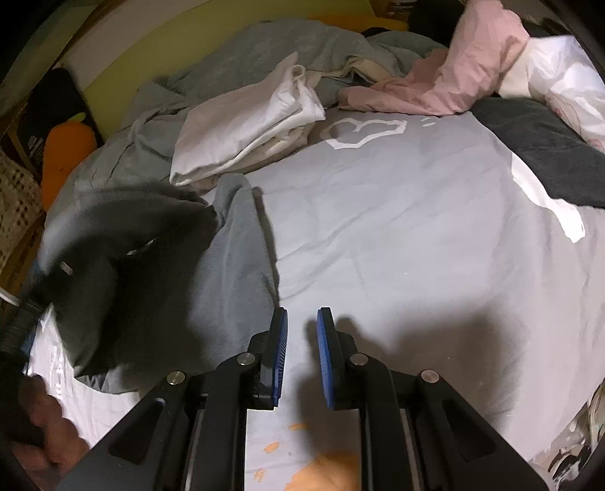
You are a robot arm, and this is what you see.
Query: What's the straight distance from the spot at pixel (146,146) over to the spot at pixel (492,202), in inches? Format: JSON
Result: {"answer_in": 27.3}
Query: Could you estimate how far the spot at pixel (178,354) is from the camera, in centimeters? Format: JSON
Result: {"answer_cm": 17.1}
